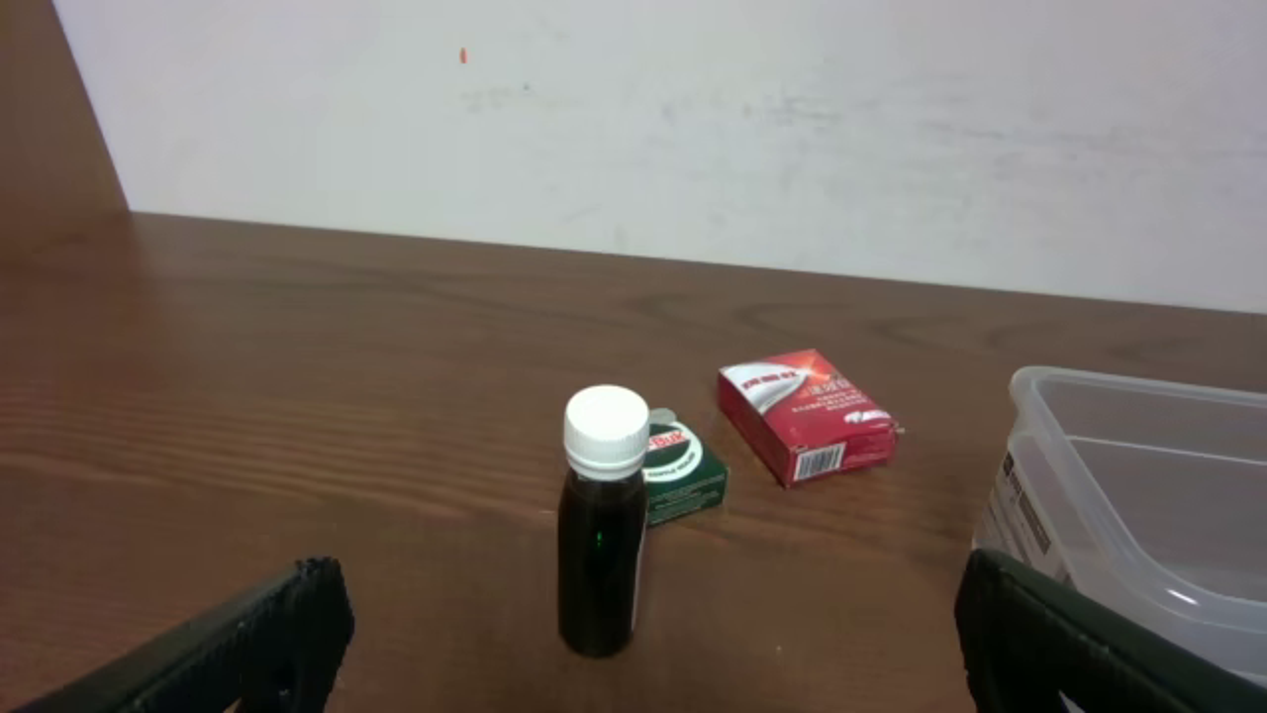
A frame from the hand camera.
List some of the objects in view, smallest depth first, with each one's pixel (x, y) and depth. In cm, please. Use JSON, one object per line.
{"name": "black bottle", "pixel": [602, 509], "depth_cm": 22.0}
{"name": "clear plastic container", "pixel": [1147, 498], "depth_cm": 31.0}
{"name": "green box", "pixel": [682, 474], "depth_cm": 32.2}
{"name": "red box", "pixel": [796, 410], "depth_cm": 36.2}

